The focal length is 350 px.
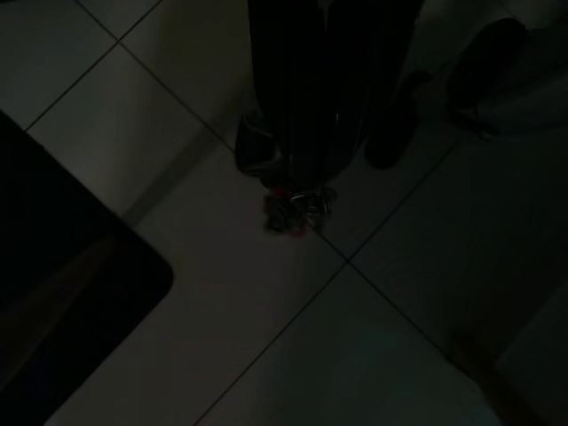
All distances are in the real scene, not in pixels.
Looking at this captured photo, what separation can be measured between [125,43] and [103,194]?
0.936 ft

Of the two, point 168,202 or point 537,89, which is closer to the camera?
point 537,89

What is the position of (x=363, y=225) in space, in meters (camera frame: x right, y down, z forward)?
(0.154, 0.013, 0.678)

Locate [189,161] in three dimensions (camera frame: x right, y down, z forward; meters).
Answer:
(-0.176, -0.108, 0.658)

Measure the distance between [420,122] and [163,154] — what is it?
0.49 m

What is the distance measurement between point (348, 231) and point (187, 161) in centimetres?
33.2

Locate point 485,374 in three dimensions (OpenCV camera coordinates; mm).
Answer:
(309, 237, 531)

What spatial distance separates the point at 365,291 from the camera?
2.229ft

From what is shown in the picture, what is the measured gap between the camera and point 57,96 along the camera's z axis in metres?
0.65

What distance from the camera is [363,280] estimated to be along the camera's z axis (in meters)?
0.68

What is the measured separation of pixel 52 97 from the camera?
64.5 centimetres

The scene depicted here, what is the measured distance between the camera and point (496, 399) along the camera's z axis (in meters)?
0.48

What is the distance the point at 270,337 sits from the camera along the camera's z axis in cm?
67.9

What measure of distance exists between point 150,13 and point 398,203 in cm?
59.1

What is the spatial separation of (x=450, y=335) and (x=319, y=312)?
261 millimetres

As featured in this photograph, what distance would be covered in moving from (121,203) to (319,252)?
38.3 centimetres

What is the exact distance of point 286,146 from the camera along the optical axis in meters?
0.08

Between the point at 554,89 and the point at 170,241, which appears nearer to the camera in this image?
the point at 554,89

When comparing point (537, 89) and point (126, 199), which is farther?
point (126, 199)

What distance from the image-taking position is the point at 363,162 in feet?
2.22

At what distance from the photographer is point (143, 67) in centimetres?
65.3
